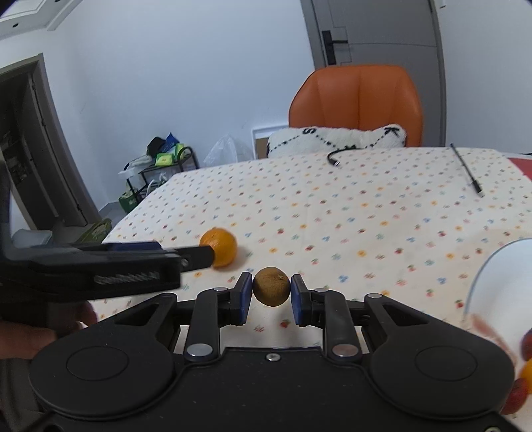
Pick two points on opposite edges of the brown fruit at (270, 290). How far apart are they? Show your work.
Physical size ≈ 2.1 cm
Edge pixels: (270, 306), (272, 267)
Size in pixels = sqrt((272 - 270)^2 + (306 - 267)^2) = 39 px
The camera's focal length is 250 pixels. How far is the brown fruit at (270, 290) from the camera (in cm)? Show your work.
Distance = focal length * physical size / size in pixels = 250 * 2.1 / 39 = 13.5 cm
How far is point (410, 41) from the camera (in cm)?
107.1
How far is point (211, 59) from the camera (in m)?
1.393
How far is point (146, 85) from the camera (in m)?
1.543
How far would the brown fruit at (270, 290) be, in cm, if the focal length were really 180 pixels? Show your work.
Distance = focal length * physical size / size in pixels = 180 * 2.1 / 39 = 9.7 cm
